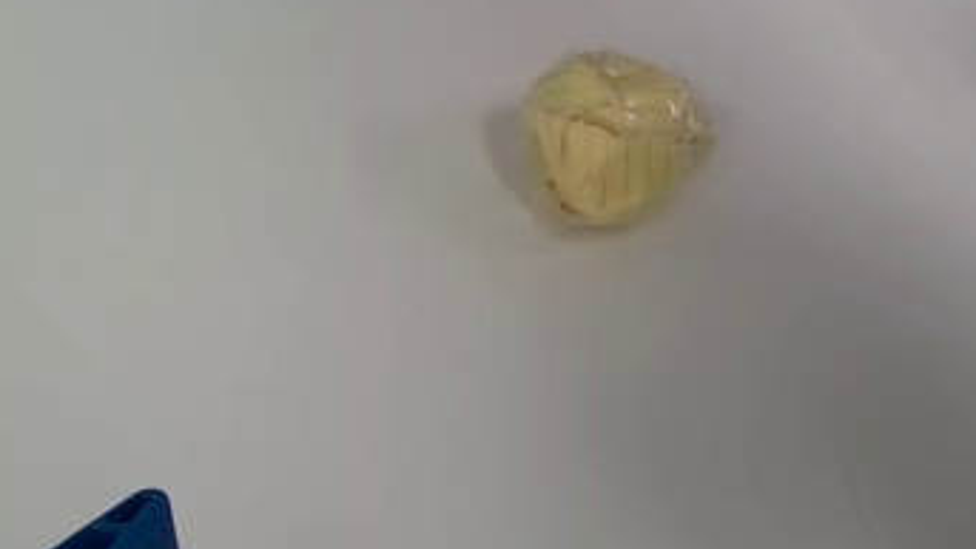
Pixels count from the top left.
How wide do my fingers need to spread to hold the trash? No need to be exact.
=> I'd put it at 0.07 m.
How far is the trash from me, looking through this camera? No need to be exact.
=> I'd estimate 0.39 m.
